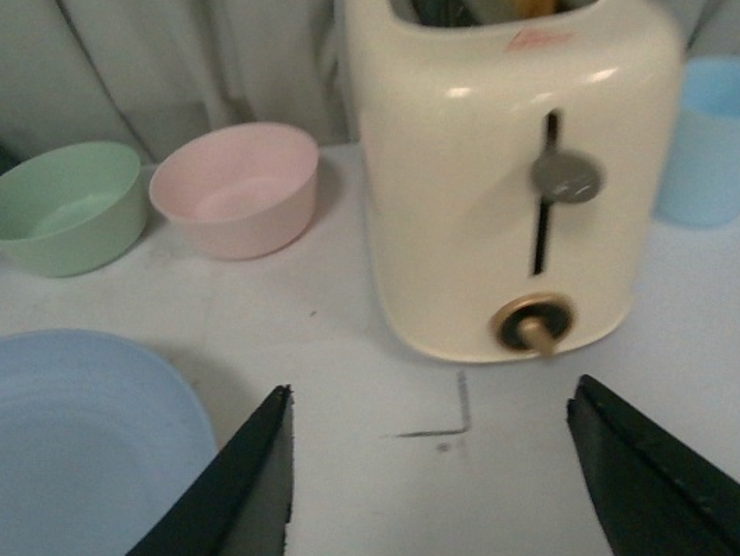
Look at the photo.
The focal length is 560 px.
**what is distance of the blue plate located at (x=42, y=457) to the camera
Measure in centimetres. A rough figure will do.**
29 centimetres

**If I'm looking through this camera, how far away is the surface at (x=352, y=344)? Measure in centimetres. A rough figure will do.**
33 centimetres

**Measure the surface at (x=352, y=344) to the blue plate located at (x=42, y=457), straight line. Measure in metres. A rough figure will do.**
0.18 metres

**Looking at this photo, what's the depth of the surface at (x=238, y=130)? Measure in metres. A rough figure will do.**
0.43 metres

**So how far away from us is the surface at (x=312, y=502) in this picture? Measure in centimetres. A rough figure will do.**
26 centimetres

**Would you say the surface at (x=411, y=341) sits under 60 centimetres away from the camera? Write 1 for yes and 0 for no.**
1

